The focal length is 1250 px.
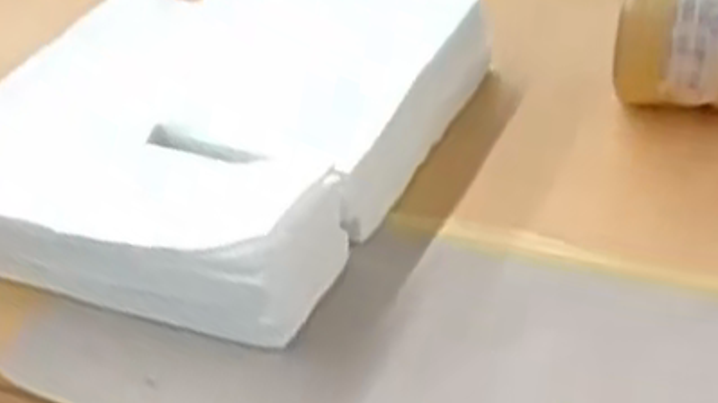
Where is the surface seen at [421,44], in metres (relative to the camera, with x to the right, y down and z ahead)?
(0.029, -0.073, 0.578)

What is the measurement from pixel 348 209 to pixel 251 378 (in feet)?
0.281

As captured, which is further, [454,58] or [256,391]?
[454,58]

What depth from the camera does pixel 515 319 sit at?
20.32 inches

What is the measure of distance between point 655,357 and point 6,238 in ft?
0.872

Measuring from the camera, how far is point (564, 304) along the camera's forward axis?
1.656ft

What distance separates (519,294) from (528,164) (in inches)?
5.37

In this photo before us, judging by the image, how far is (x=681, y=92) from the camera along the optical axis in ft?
1.895

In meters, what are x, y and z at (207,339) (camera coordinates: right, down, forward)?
(-0.058, 0.053, 0.486)

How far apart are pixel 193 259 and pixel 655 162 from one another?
26.0 cm

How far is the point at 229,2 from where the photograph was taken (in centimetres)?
61.8

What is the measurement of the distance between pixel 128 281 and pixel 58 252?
1.25 inches

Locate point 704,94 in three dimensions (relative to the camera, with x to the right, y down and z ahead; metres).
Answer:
(0.161, -0.050, 0.577)

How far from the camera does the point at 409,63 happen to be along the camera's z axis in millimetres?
565

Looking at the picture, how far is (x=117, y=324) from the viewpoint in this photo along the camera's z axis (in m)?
0.499

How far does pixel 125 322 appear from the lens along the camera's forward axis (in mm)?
498

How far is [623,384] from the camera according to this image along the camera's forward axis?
522 mm

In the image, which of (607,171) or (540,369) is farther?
(607,171)

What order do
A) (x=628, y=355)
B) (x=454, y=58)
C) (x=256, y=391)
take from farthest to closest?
(x=454, y=58) → (x=628, y=355) → (x=256, y=391)

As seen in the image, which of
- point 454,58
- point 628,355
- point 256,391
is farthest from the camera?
point 454,58

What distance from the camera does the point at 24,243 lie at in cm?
49.8

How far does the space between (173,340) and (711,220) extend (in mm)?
290

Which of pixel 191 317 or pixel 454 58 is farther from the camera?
pixel 454 58
